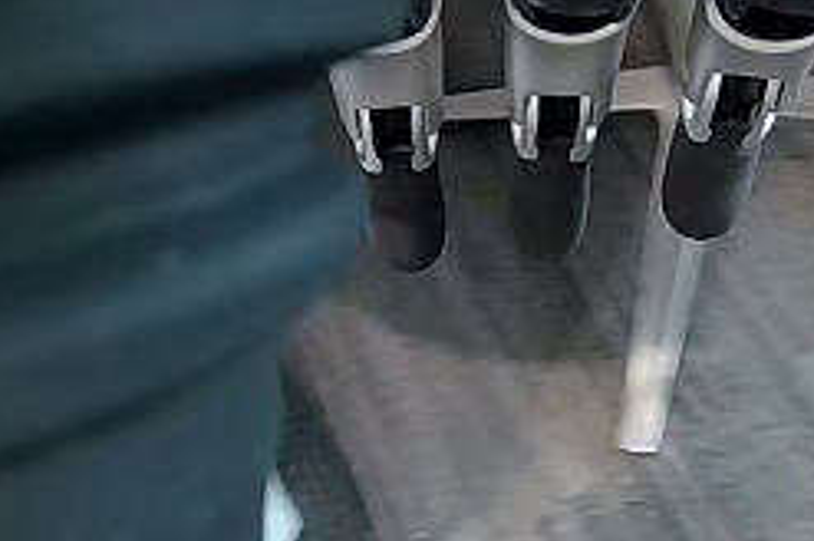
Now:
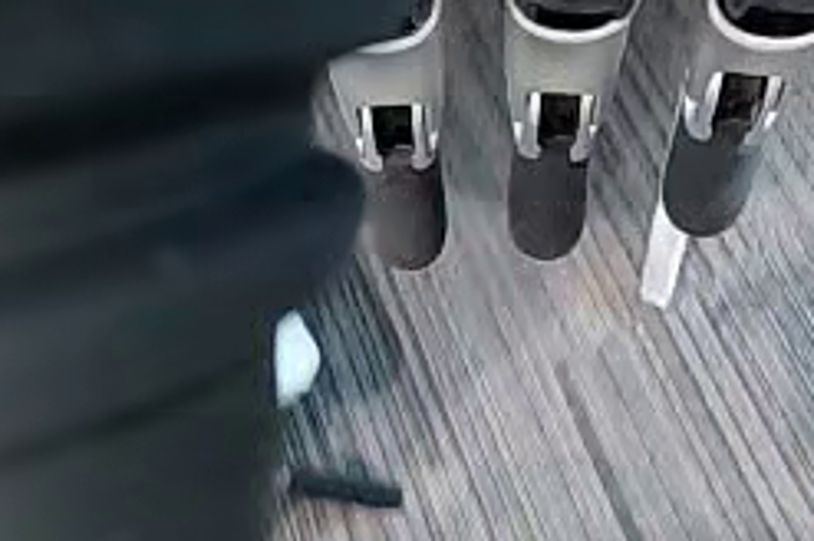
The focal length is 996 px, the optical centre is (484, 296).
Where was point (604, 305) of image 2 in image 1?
[584, 455]
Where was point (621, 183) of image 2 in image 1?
[594, 330]
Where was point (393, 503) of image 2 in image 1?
out of view
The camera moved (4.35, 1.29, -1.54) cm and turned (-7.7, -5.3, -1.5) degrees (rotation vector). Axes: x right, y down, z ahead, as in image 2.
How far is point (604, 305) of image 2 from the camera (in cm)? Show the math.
In image 1: (584, 455)
Lens distortion: small
Corrected for the turn = (584, 455) rotated by (7.7, 5.3, 1.5) degrees = (674, 325)
Shift in x = 674 - 604 = 70 px
Pixels from centre = 674 - 484 = 190 px
Depth = (focal length * move right - pixels from centre * move ahead) / shift = (996 * 4.35 - 190 * (-1.54)) / 70 = (4332.6 - (-292.6)) / 70 = 4625.2 / 70 = 66.1 cm
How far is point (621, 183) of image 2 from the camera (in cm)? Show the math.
In image 1: (594, 330)
Lens distortion: small
Corrected for the turn = (594, 330) rotated by (7.7, 5.3, 1.5) degrees = (690, 199)
Shift in x = 690 - 621 = 69 px
Pixels from centre = 690 - 484 = 206 px
Depth = (focal length * move right - pixels from centre * move ahead) / shift = (996 * 4.35 - 206 * (-1.54)) / 69 = (4332.6 - (-317.24)) / 69 = 4649.84 / 69 = 67.4 cm
